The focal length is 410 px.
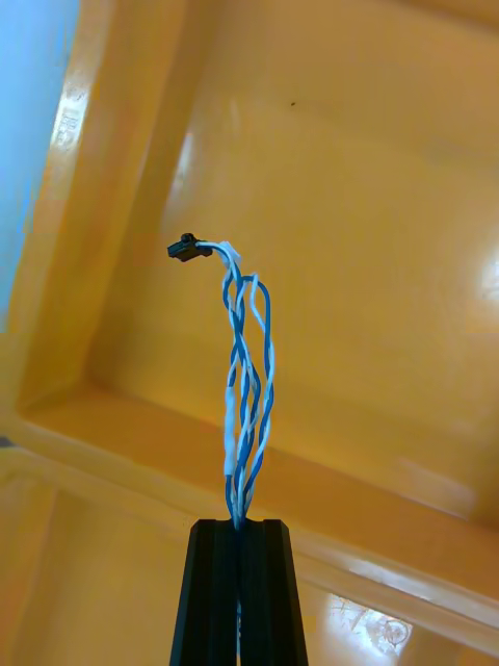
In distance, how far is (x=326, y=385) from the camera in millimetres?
257

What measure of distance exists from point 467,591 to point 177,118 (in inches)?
11.74

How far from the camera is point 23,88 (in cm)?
25.0

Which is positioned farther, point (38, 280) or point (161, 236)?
point (161, 236)

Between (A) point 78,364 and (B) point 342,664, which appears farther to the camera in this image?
(B) point 342,664

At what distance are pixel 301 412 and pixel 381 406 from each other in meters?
0.049

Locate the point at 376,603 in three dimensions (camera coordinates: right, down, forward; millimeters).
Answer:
(69, 137, 205)

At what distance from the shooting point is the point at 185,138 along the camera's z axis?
243 millimetres

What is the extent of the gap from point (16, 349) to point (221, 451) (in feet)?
0.414

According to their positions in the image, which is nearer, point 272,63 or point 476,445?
point 272,63

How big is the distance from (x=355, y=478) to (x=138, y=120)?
25.4 cm

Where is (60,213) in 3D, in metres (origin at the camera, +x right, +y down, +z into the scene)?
(-0.084, -0.056, 0.191)

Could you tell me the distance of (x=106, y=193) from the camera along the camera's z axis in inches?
8.88

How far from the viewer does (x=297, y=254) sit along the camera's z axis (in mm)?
247

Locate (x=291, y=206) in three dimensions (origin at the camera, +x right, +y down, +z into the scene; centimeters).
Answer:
(3.0, -7.5, 24.3)

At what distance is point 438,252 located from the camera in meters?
0.237

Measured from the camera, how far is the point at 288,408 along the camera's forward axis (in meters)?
0.262

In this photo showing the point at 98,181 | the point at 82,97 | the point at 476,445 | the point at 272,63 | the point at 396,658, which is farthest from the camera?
the point at 396,658

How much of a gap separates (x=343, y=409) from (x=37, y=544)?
0.238 metres

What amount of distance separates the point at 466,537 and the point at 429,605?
0.197 ft

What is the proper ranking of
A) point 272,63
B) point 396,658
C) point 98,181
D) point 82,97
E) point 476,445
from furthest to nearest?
point 396,658, point 476,445, point 272,63, point 98,181, point 82,97

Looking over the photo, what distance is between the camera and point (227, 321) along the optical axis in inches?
10.15

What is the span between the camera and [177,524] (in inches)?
8.29
